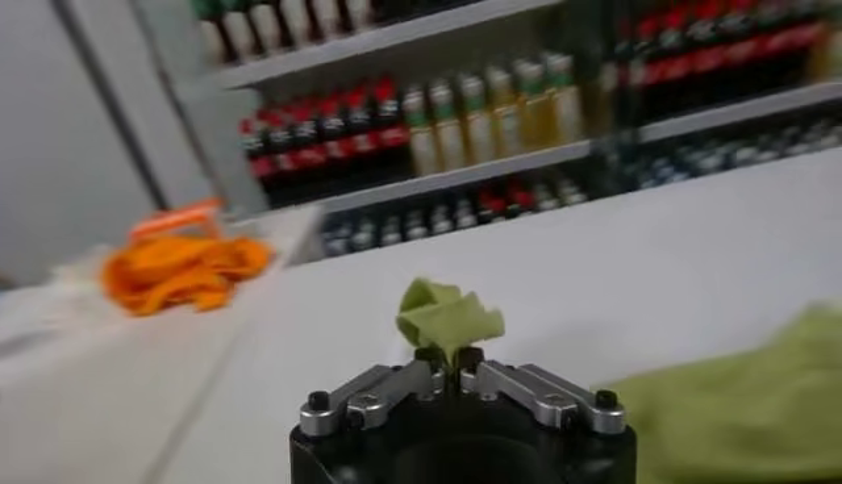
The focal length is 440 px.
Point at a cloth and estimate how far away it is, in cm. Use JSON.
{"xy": [171, 270], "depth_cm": 67.0}
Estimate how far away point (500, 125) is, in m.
1.078
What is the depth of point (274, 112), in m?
1.155
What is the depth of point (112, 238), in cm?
185.4
